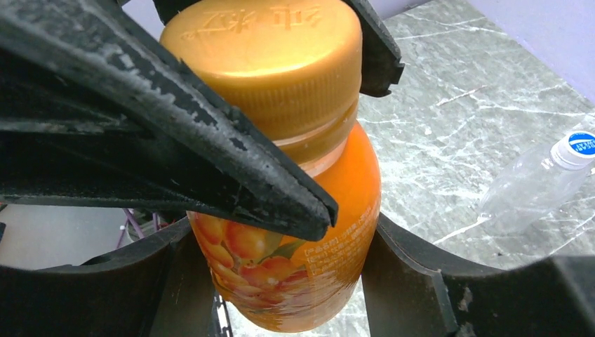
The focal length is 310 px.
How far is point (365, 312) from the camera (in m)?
0.44
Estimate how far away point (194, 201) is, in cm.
5.6
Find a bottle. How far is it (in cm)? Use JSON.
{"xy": [539, 180], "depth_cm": 32.5}
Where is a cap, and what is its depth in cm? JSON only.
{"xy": [573, 150], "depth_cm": 28.0}
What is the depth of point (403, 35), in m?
0.69
